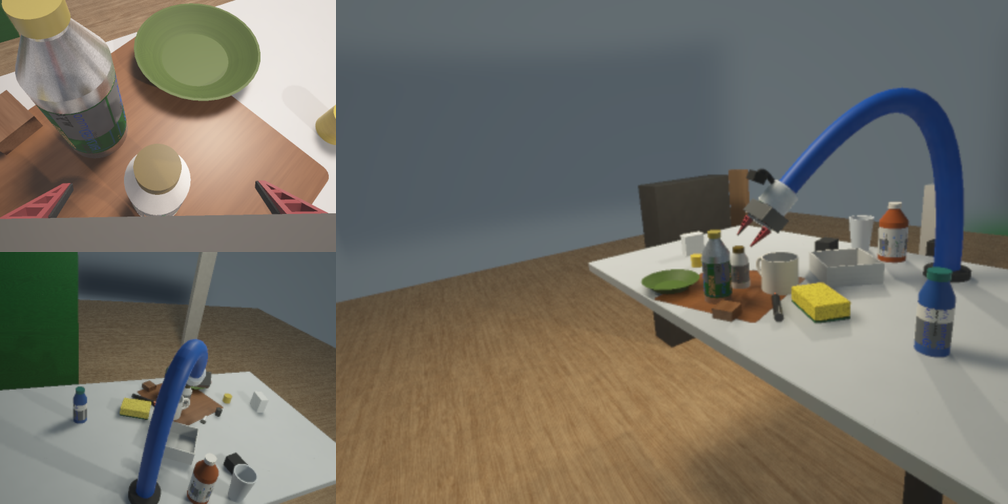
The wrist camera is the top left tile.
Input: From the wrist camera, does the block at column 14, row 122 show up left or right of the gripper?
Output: left
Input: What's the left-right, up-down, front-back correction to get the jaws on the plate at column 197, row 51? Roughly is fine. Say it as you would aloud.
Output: right: four centimetres, up: seven centimetres and forward: twenty-one centimetres
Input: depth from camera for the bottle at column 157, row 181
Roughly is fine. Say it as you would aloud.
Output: fifteen centimetres
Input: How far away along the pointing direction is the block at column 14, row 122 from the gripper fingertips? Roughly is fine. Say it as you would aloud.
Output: twelve centimetres
